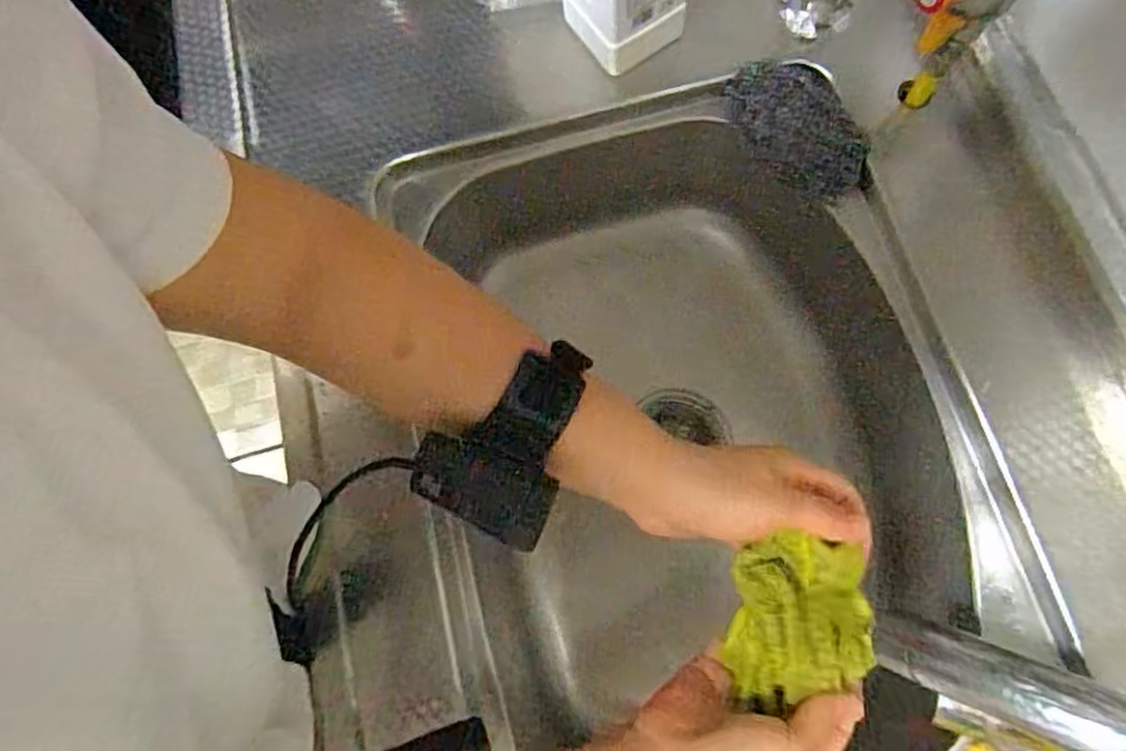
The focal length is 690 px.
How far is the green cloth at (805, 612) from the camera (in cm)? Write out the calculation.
Edge pixels: (785, 532), (785, 716)
Physical span ≈ 9.8 cm
Apparent span = 716 − 532 = 184 px
Distance = focal length × physical span / apparent span = 690 × 9.8 / 184 = 36.8 cm
